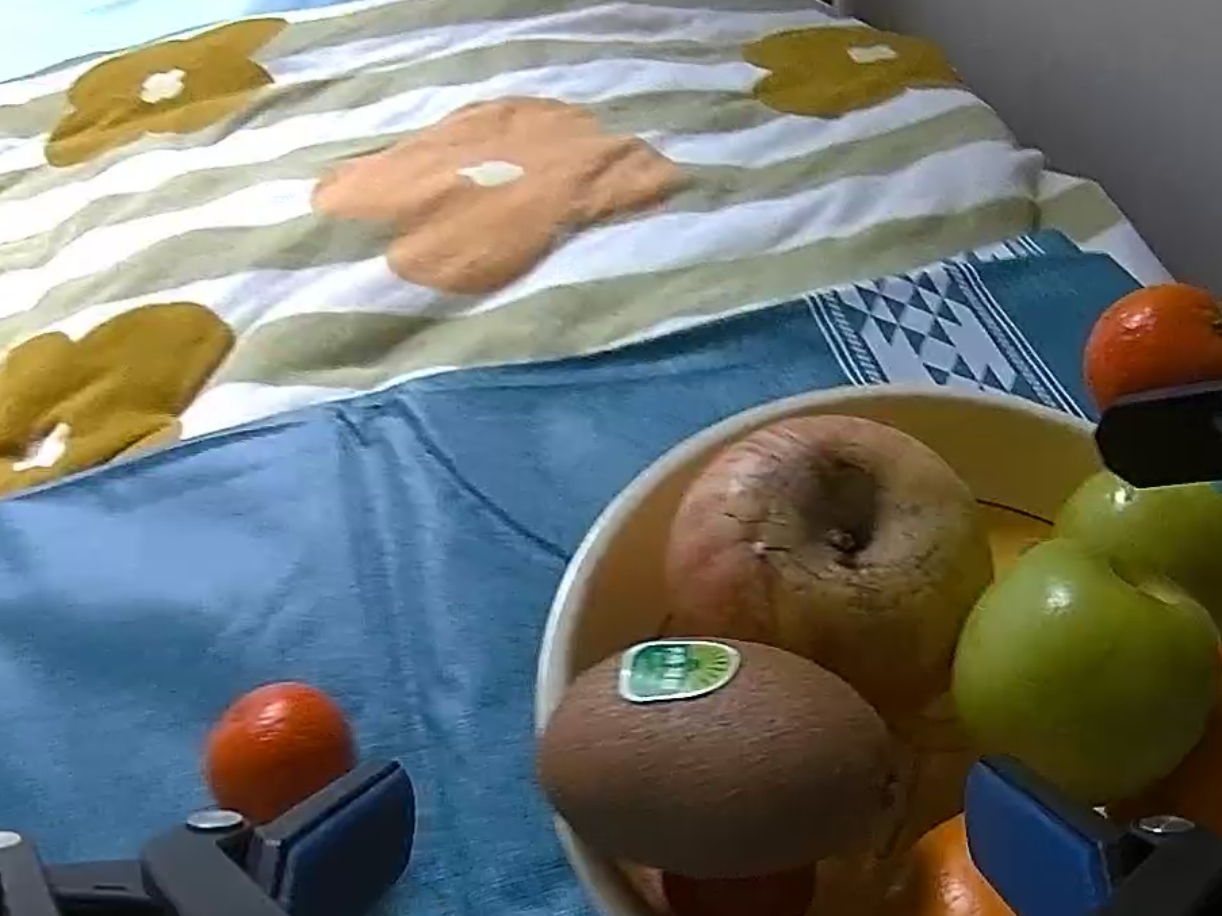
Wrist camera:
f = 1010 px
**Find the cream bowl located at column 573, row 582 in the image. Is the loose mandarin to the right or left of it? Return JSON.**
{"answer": "left"}

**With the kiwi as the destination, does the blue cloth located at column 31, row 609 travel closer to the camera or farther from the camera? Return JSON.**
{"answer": "closer"}

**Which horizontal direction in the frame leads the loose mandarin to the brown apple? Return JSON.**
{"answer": "right"}

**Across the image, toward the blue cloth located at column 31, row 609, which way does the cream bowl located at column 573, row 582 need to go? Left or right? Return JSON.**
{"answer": "left"}

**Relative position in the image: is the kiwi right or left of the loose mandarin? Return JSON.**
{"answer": "right"}

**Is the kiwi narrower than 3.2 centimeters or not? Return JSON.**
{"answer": false}

